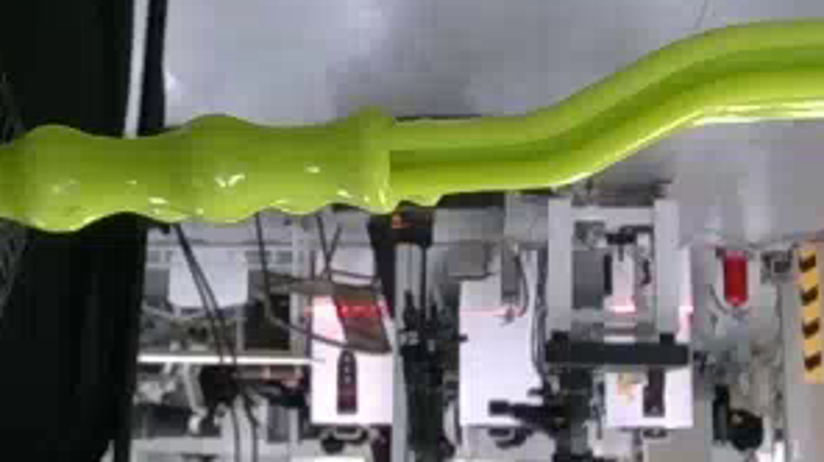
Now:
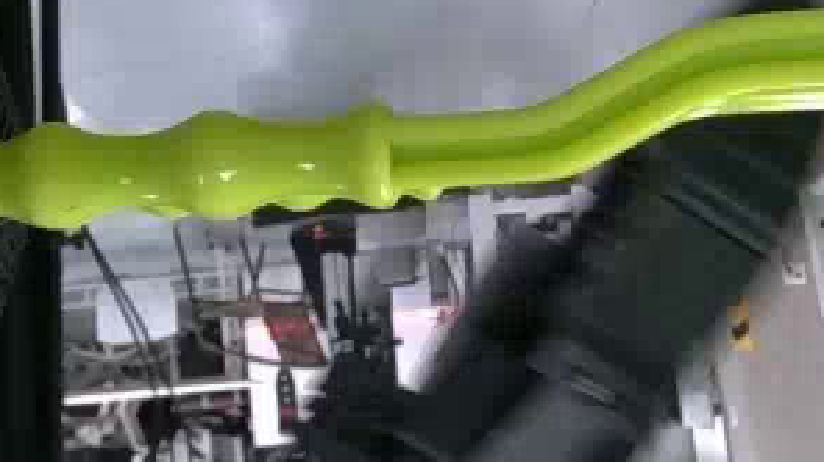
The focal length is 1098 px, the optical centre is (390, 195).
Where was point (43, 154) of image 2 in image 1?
moved
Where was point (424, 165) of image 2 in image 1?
moved
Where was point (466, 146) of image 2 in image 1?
moved
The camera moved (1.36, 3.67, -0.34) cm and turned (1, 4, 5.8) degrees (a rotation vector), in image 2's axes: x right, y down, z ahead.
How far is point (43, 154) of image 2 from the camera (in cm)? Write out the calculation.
In image 1: it moved, so can't triangulate
Depth ≈ 14.0 cm
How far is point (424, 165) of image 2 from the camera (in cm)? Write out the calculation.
In image 1: it moved, so can't triangulate
Depth ≈ 15.2 cm
